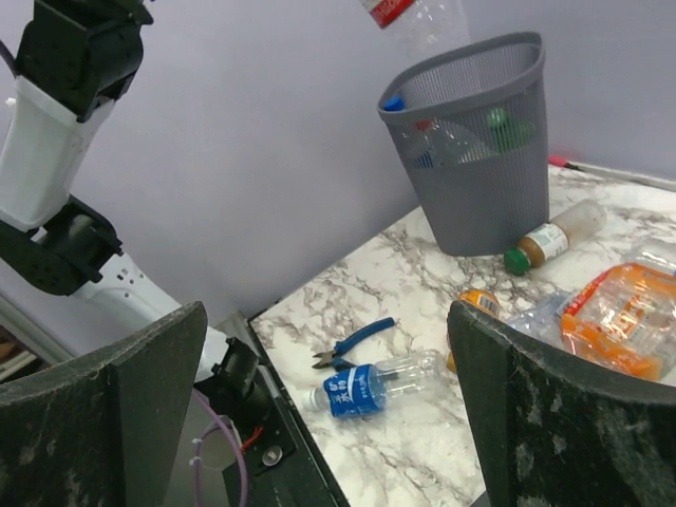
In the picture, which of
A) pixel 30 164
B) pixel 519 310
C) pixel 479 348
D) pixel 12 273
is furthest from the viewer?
pixel 12 273

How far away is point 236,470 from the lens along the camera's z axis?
1.956ft

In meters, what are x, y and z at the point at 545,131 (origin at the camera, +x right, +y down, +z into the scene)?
(0.304, -0.186, 0.612)

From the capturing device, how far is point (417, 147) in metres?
0.636

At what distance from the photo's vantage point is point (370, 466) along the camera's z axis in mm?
525

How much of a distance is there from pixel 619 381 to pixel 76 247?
498 mm

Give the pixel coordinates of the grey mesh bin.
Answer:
(475, 148)

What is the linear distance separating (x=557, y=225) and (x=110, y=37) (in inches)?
24.90

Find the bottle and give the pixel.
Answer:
(417, 21)

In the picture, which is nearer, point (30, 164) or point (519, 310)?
point (30, 164)

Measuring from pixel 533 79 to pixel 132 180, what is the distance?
64.7 centimetres

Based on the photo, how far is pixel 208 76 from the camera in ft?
2.313

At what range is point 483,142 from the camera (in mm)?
587

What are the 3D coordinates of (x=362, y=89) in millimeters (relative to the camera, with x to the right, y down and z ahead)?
(44, -339, 837)

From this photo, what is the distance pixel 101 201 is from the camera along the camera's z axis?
70.3cm

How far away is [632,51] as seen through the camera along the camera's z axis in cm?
64.7

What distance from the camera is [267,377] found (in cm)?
70.4

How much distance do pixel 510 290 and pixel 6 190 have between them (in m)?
0.655

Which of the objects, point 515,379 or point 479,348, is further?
point 479,348
